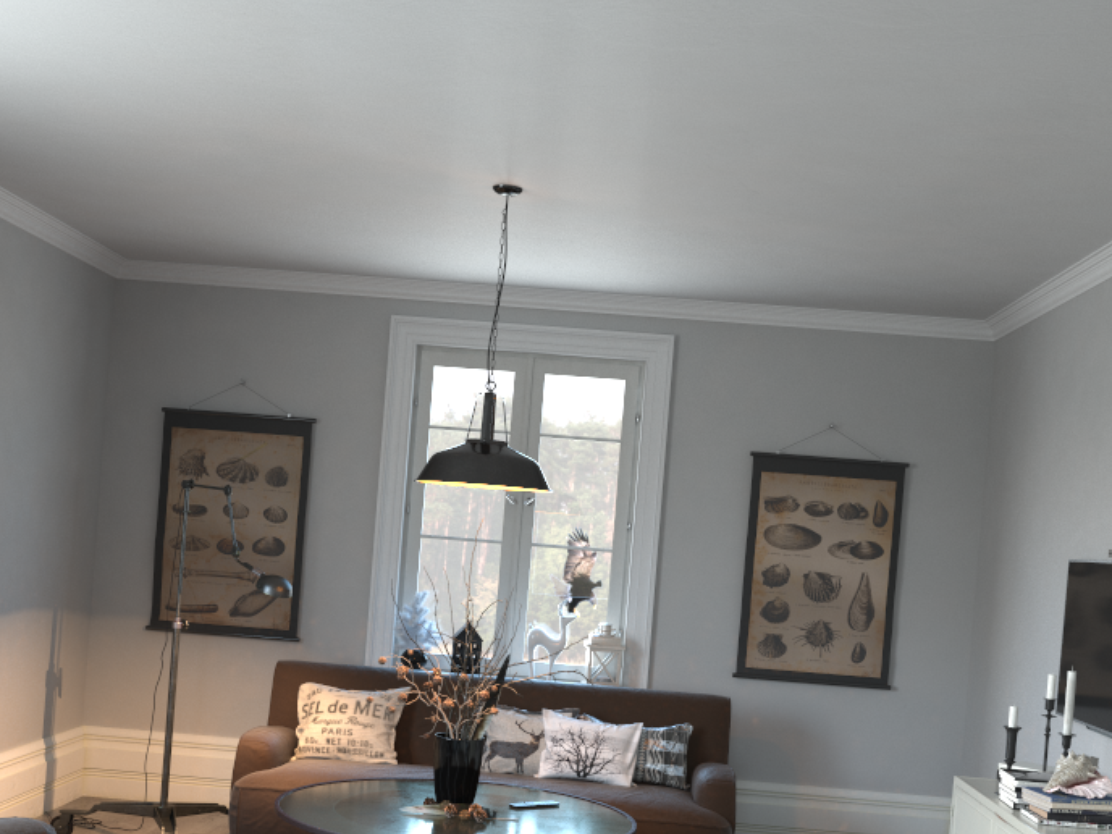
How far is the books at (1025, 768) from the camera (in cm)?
503.1
